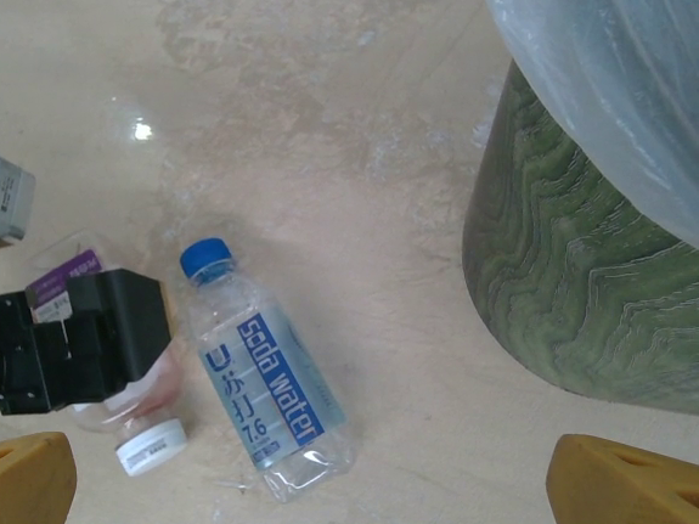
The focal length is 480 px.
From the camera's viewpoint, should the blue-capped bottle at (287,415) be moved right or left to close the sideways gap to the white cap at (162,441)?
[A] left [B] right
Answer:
A
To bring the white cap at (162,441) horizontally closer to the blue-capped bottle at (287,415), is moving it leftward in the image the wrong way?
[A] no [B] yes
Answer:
B
